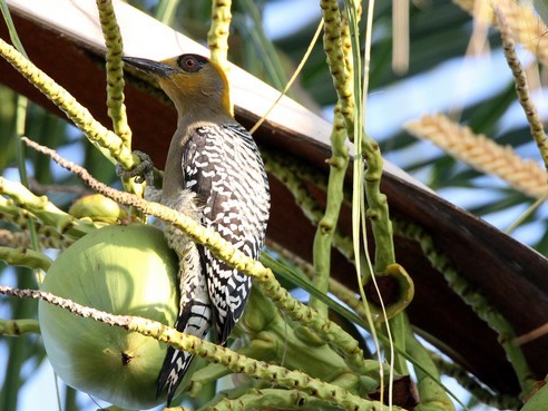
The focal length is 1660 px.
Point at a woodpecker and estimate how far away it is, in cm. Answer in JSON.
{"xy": [207, 197], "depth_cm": 112.6}
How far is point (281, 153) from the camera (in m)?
1.045
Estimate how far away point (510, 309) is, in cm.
99.3
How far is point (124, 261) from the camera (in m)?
0.863
